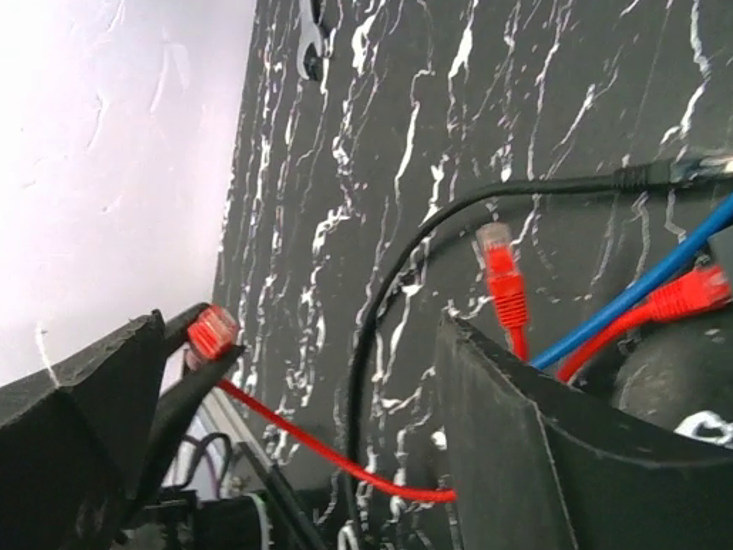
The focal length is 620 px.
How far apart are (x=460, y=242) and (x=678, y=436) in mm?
267

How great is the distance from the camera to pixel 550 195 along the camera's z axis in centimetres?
29.2

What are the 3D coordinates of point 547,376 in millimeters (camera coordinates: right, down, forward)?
(30, 17, 106)

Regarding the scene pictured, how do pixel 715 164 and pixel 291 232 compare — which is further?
pixel 291 232

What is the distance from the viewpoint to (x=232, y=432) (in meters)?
0.640

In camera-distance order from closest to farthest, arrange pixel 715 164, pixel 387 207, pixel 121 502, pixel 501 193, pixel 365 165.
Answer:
pixel 121 502 → pixel 715 164 → pixel 501 193 → pixel 387 207 → pixel 365 165

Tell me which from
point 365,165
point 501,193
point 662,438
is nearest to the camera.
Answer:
point 662,438

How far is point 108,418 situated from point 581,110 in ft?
0.798

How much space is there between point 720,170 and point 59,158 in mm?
632

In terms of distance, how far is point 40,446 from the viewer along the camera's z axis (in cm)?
8.2

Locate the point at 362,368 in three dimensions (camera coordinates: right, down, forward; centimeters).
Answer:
(-0.4, 6.3, 42.5)

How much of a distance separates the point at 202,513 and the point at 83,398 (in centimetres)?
44.5

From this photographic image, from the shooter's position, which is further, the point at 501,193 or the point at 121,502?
the point at 501,193

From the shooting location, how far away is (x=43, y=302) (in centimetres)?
67.8

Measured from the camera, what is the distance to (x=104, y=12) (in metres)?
0.628

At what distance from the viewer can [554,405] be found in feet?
0.300

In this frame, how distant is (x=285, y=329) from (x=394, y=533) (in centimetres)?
21.1

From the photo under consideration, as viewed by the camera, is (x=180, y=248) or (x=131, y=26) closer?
(x=131, y=26)

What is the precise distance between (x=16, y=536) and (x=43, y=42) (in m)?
0.666

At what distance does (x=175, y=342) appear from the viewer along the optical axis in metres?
0.201

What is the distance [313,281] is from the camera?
496mm

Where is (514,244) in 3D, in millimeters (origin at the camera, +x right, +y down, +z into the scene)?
(73, -15, 309)

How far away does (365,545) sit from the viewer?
0.410 m
